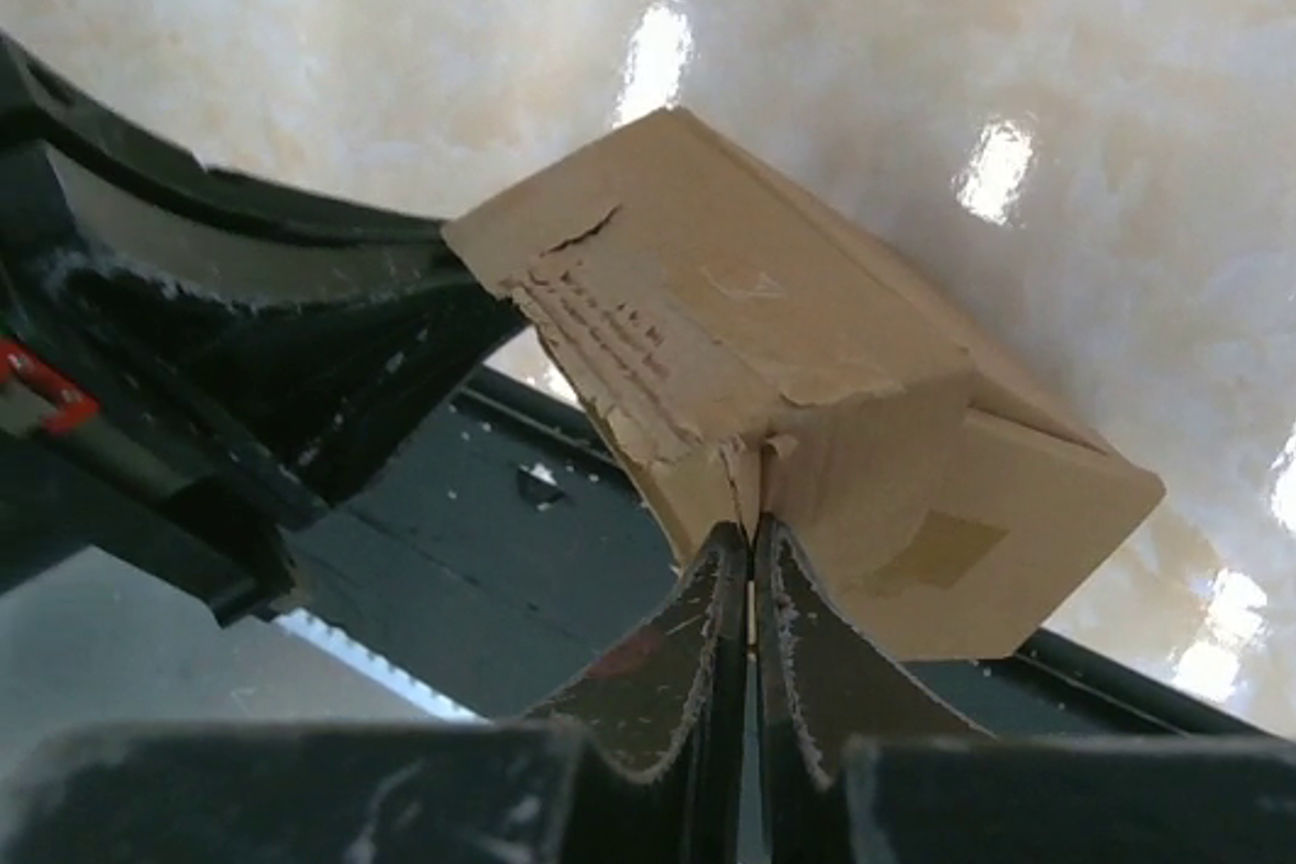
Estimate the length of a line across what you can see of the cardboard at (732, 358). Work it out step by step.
Physical size: about 15.6 cm
Edges: (527, 181), (1038, 621)
Size in the image = sqrt((1038 - 527)^2 + (621 - 181)^2) = 674 px
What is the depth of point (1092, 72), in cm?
26.8
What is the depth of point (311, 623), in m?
0.400
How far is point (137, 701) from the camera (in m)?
0.449
